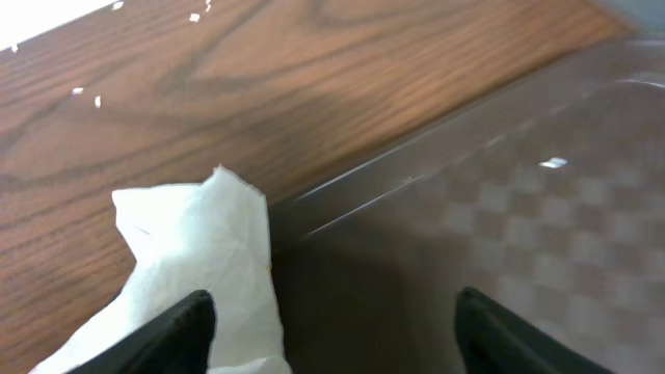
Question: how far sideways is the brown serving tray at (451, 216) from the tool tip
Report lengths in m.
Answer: About 0.050 metres to the right.

